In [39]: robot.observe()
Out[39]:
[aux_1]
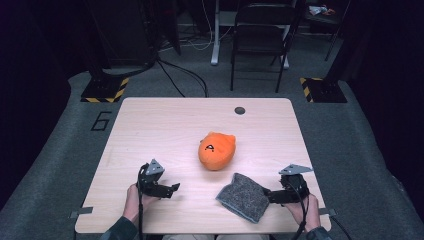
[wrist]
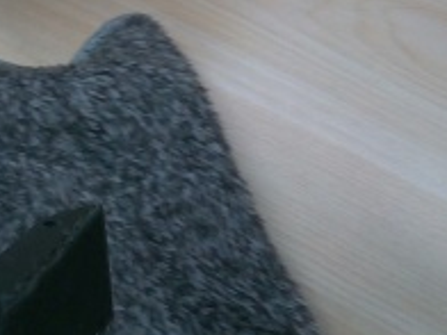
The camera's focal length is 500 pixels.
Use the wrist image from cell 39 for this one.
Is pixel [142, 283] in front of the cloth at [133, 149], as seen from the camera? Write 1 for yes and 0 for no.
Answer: 1
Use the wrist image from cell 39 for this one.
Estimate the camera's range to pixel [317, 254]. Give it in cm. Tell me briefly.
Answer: Looks like 16.7 cm.
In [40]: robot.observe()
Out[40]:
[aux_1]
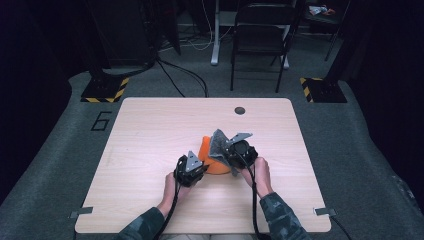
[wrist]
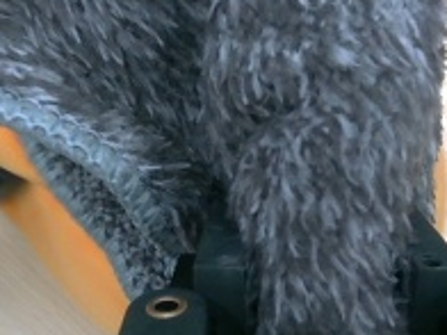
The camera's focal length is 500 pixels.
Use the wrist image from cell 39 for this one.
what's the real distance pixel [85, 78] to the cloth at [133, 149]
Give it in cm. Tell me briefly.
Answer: Around 2.8 cm.
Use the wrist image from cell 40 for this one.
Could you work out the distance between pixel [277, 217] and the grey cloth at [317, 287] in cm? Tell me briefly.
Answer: 1.2 cm
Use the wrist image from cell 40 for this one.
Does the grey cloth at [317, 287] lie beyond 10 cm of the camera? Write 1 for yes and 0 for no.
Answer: 0
